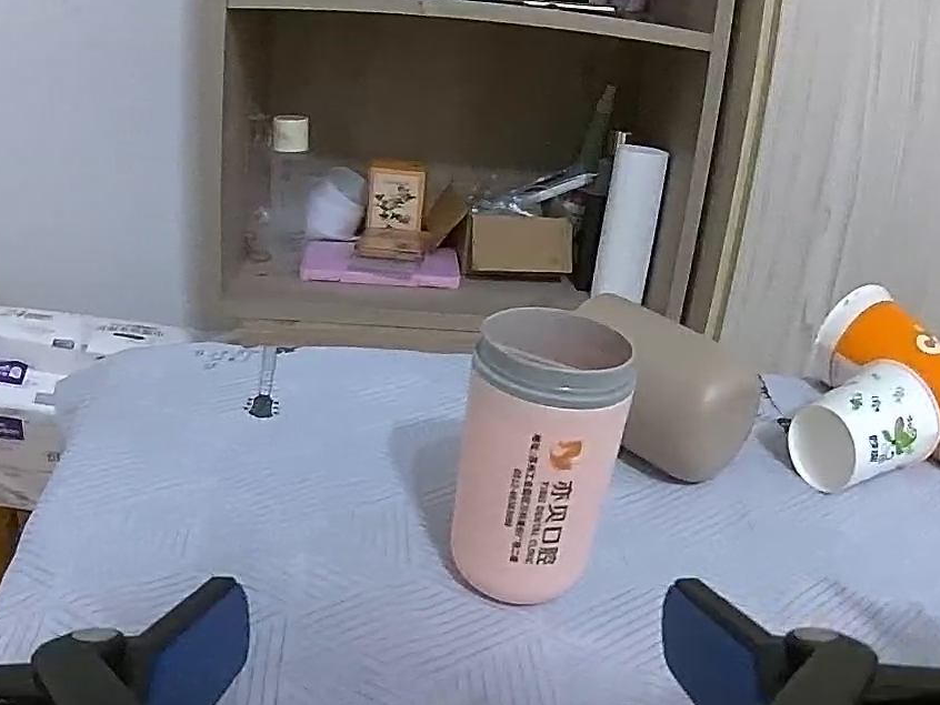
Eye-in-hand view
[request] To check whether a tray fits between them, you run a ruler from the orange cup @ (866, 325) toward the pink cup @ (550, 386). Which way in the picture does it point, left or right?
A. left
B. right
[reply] A
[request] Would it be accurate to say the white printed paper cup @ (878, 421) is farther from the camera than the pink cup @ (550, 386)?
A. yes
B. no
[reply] A
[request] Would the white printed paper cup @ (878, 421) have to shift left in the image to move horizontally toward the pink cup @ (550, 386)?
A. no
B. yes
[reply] B
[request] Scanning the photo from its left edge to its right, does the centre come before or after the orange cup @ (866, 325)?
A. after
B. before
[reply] B
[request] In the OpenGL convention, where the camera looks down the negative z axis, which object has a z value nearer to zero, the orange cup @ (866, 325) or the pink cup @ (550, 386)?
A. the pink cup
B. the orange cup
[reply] A
